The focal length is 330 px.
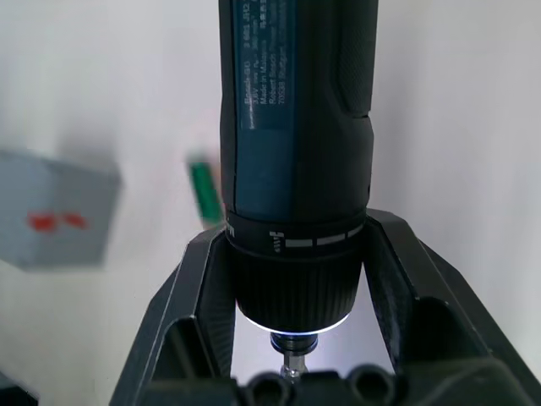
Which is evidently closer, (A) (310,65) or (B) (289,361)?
(A) (310,65)

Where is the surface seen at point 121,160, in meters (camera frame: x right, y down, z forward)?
(-0.118, -0.032, 0.259)

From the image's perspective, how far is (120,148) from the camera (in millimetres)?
261

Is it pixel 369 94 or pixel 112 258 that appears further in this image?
pixel 112 258

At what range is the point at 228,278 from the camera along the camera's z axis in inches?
3.25

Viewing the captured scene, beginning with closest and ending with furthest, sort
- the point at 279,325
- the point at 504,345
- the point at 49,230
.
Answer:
the point at 504,345
the point at 279,325
the point at 49,230

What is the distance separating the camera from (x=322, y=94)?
0.211 ft

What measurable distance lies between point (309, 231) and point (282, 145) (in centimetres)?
1.9

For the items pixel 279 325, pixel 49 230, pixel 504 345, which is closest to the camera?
pixel 504 345

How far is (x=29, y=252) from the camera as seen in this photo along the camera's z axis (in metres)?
0.216

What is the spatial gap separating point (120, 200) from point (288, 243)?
8.46 inches

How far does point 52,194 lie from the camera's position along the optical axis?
225mm

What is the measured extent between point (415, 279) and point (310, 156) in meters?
0.031

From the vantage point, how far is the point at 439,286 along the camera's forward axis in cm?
6.2

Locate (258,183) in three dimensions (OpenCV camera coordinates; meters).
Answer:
(-0.003, -0.004, 0.070)

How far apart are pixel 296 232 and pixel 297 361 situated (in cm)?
4.4

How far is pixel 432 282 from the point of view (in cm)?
6.2

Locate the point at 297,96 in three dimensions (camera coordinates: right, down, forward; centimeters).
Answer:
(0.5, -2.0, 6.4)

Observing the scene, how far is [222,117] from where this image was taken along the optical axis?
7.4 cm

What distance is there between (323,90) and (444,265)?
4.2 centimetres

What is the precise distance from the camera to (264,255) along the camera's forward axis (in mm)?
75

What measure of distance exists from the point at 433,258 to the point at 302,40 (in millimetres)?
50
